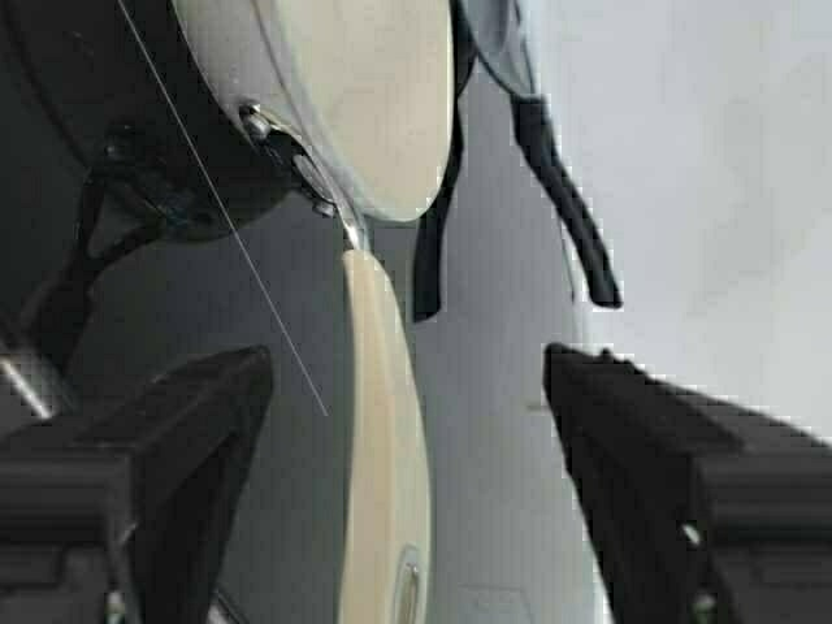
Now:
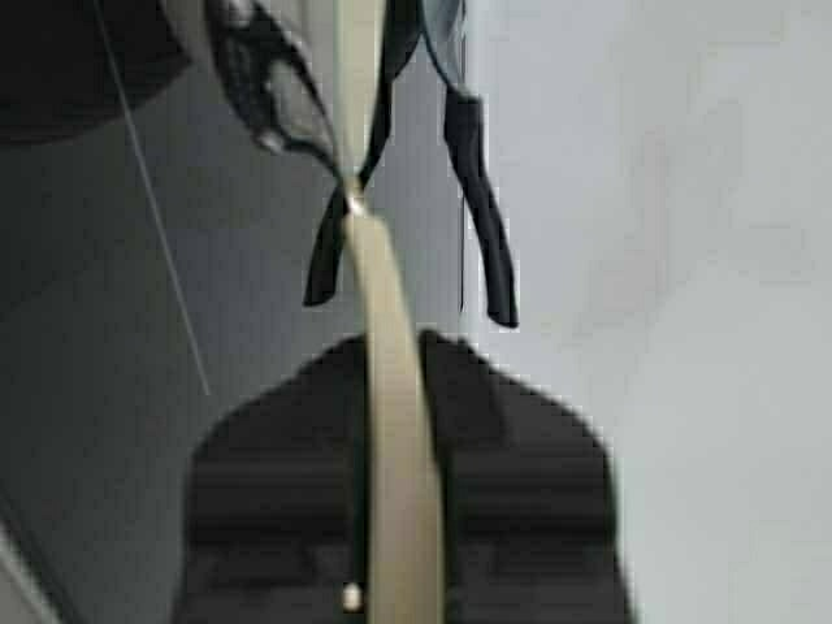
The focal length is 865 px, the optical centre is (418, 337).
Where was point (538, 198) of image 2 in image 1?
[632, 177]
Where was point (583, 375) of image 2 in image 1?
[711, 343]
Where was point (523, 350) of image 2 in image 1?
[645, 329]
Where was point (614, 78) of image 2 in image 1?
[685, 45]
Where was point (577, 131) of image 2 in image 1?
[659, 105]
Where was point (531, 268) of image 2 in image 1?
[638, 247]
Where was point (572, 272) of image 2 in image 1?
[680, 243]
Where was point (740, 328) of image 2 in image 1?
out of view
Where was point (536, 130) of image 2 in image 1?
[617, 112]
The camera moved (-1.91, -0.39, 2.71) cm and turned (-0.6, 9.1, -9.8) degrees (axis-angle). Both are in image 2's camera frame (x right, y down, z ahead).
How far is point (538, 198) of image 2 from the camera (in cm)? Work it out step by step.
Match in image 1: (632, 177)
Lens distortion: small
With the camera's turn undone = (632, 177) rotated by (0.6, -9.1, 9.8) degrees = (515, 199)
Shift in x = 515 - 538 = -23 px
Pixels from centre = 515 - 418 = 97 px
Depth = (focal length * move right - pixels from centre * move ahead) / shift = (865 * (-1.91) - 97 * 2.71) / (-23) = (-1652.15 - 262.87) / (-23) = -1915.02 / (-23) = 83.3 cm
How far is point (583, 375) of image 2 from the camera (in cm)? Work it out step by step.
Match in image 1: (711, 343)
Lens distortion: small
With the camera's turn undone = (711, 343) rotated by (0.6, -9.1, 9.8) degrees = (561, 370)
Shift in x = 561 - 583 = -22 px
Pixels from centre = 561 - 418 = 143 px
Depth = (focal length * move right - pixels from centre * move ahead) / shift = (865 * (-1.91) - 143 * 2.71) / (-22) = (-1652.15 - 387.53) / (-22) = -2039.68 / (-22) = 92.7 cm
